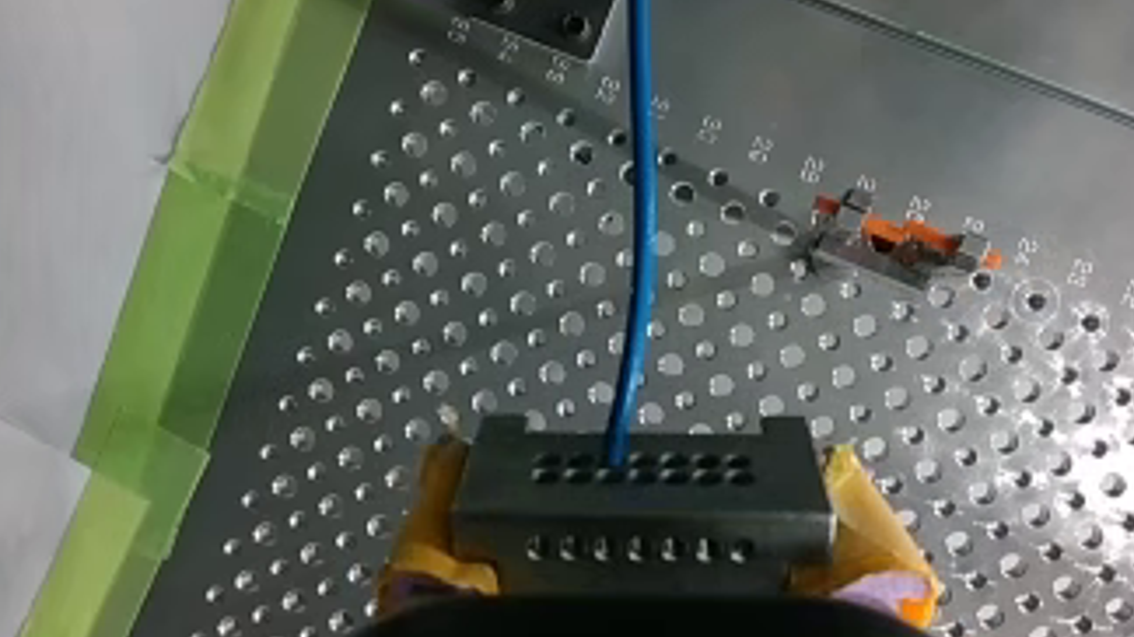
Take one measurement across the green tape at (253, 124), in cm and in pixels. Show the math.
Physical size ≈ 4.8 cm
Edges: (120, 324), (235, 365)
Apparent size = √((235 − 120)² + (365 − 324)²) = 122 px
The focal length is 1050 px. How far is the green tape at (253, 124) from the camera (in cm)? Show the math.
Depth = focal length × physical size / apparent size = 1050 × 4.8 / 122 = 41.3 cm
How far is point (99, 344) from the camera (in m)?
0.410
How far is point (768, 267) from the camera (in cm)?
38.3
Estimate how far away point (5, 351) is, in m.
0.415
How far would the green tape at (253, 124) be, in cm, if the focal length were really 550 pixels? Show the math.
Depth = focal length × physical size / apparent size = 550 × 4.8 / 122 = 21.6 cm
